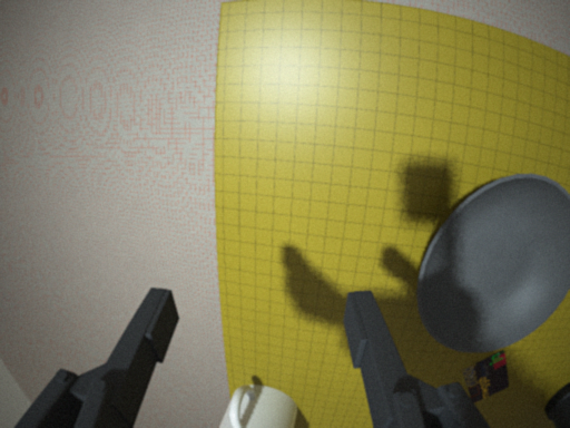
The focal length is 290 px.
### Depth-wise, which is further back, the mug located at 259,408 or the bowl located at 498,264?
The mug is further away.

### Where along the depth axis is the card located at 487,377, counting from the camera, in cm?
Roughly 25.3 cm from the viewpoint.

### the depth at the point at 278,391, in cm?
Estimated at 31.0 cm.

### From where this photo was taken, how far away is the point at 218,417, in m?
1.391 m or so.

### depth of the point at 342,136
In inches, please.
It's 8.2 in away.

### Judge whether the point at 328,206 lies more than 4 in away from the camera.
yes

